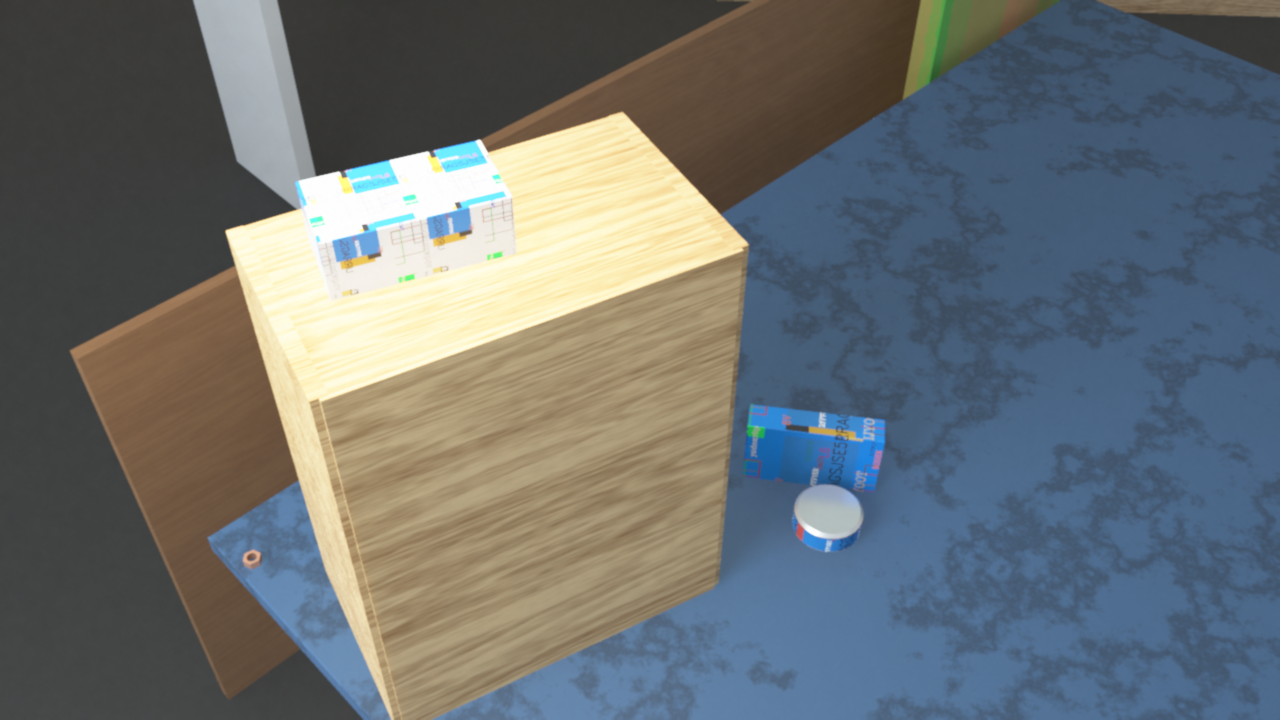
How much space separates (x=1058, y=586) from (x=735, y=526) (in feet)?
1.292

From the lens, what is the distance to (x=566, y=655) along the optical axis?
1401 millimetres

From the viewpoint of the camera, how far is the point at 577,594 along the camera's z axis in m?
1.331

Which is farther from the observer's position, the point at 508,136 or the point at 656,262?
the point at 508,136

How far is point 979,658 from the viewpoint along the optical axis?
1406 millimetres

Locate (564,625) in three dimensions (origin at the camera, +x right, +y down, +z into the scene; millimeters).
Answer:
(-84, 294, 1358)

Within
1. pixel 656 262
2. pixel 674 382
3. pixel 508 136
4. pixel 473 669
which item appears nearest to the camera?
pixel 656 262

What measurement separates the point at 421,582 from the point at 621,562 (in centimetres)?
24.4

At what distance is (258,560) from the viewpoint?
1.483 metres

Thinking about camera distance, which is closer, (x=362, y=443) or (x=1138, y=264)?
(x=362, y=443)

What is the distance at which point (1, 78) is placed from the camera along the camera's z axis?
135.34 inches

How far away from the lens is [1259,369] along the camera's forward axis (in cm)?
174.1

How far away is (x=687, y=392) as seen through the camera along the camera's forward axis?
3.925ft

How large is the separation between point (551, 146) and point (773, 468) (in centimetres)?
56.4

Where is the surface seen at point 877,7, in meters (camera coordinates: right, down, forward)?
(0.466, -0.692, 2.411)

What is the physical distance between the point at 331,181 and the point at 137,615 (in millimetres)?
1430

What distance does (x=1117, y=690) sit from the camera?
4.520 feet
